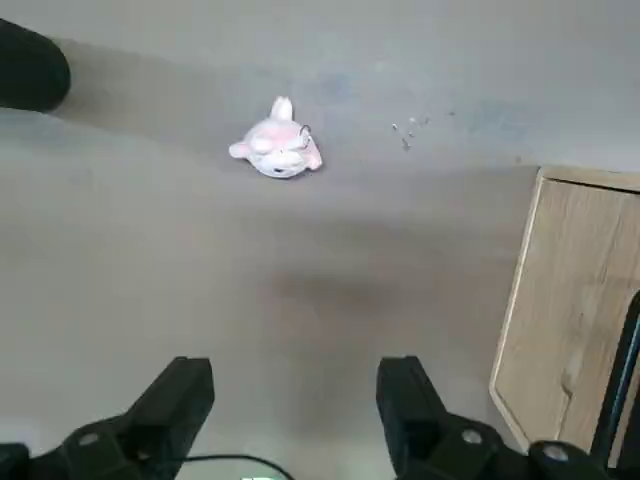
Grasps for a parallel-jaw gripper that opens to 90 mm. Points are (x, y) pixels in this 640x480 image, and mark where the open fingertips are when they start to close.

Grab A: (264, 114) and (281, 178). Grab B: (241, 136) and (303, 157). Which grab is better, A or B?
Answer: A

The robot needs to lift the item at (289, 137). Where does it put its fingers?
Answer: [[260, 112], [283, 181]]

